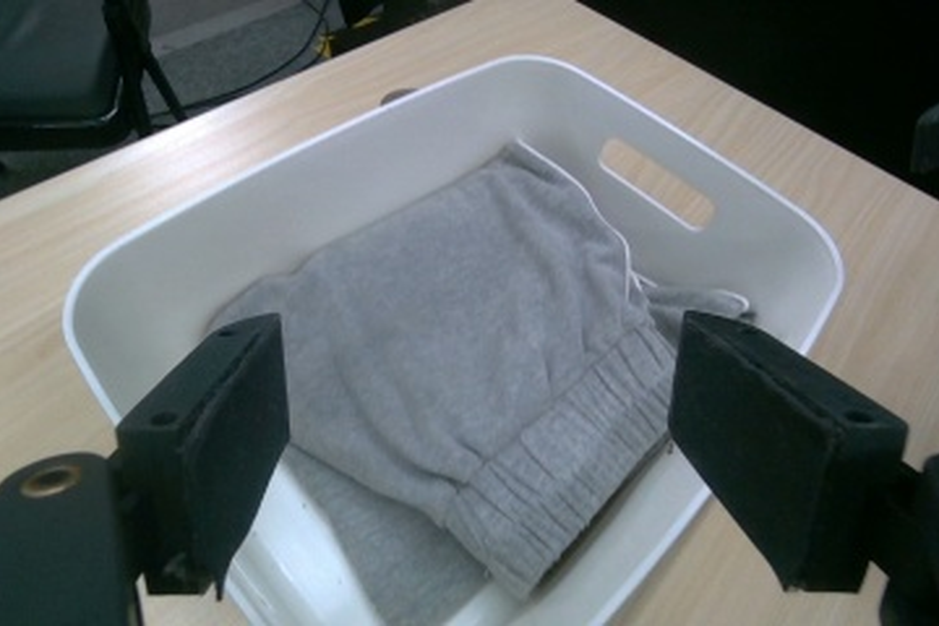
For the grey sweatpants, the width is 17.5 cm.
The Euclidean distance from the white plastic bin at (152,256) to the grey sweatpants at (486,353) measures 14.8 cm.
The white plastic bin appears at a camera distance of 21.8 cm.
